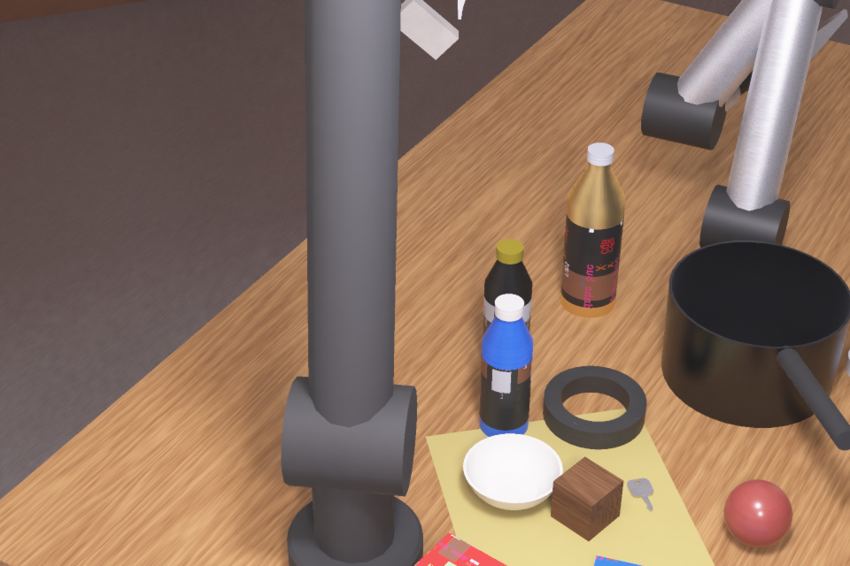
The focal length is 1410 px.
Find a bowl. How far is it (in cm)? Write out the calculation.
Position in the image: (512, 470)
Edge pixels: (470, 450), (552, 490)
Size in pixels = √((552 - 470)² + (490 - 450)²) = 91 px
True size ≈ 9.4 cm
Distance = focal length × true size / size in pixels = 1410 × 9.4 / 91 = 145.6 cm
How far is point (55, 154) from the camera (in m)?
3.754
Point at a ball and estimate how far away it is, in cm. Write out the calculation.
Position in the image: (758, 513)
Edge pixels: (723, 513), (792, 513)
Size in pixels = 792 - 723 = 69 px
True size ≈ 6.5 cm
Distance = focal length × true size / size in pixels = 1410 × 6.5 / 69 = 132.8 cm
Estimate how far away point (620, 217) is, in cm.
163.7
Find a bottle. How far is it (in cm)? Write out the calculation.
Position in the image: (506, 370)
Edge pixels: (481, 364), (531, 366)
Size in pixels = √((531 - 481)² + (366 - 364)²) = 50 px
True size ≈ 5.3 cm
Distance = focal length × true size / size in pixels = 1410 × 5.3 / 50 = 149.5 cm
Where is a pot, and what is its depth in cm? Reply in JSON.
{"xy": [760, 313], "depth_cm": 168.9}
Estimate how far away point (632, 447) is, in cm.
152.4
